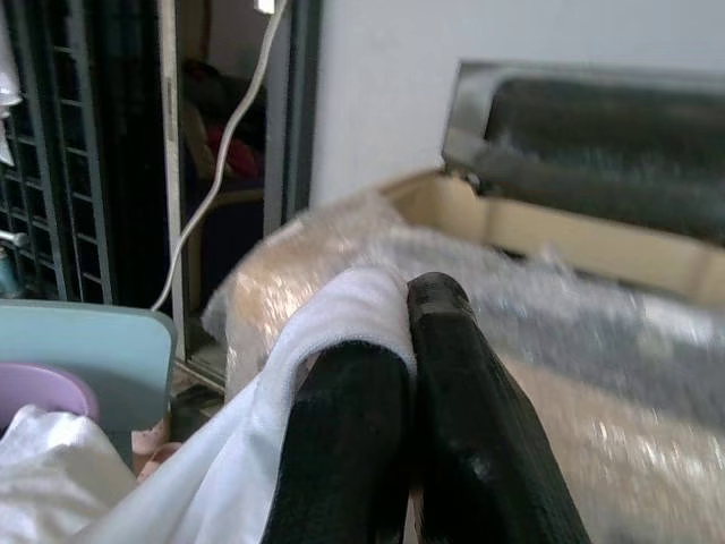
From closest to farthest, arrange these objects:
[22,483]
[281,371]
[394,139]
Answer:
[281,371]
[22,483]
[394,139]

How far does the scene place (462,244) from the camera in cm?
38.8

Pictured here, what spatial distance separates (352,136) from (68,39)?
2.903 feet

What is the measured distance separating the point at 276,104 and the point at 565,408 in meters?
0.839

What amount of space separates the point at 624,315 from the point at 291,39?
2.707 ft

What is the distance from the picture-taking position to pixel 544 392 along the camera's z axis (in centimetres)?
27.8

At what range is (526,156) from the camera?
626 millimetres

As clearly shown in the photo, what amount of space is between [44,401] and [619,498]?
687 millimetres

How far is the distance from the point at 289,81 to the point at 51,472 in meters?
0.765

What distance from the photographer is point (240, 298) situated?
422mm

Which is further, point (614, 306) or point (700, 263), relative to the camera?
point (700, 263)

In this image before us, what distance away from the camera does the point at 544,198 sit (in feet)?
2.037

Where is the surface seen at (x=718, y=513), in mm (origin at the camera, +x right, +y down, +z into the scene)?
(188, 132, 241)

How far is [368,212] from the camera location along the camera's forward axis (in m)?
0.447

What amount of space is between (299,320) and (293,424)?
0.77 inches

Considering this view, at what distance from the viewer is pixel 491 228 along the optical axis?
2.160ft

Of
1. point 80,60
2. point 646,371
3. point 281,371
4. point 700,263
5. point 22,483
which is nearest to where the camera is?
point 281,371

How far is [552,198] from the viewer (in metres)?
0.616

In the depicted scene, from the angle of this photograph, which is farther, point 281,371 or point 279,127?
point 279,127

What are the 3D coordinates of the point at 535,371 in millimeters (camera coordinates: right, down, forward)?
(108, 67, 284)

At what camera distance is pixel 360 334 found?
0.064 meters

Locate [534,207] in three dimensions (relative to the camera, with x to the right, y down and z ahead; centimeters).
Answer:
(23.8, -7.7, 63.2)

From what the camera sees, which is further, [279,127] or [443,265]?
[279,127]
